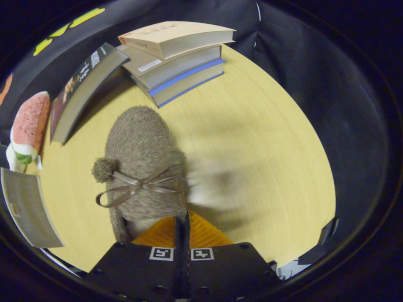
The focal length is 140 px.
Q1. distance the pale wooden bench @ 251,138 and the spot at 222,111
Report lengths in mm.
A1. 68 mm

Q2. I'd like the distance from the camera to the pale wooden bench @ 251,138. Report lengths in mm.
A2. 195 mm

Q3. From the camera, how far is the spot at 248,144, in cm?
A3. 19.2 cm

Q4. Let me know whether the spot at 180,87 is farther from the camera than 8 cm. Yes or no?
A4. yes

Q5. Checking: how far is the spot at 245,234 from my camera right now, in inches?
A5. 6.0 in

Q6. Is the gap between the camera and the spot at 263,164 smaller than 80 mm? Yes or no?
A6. no

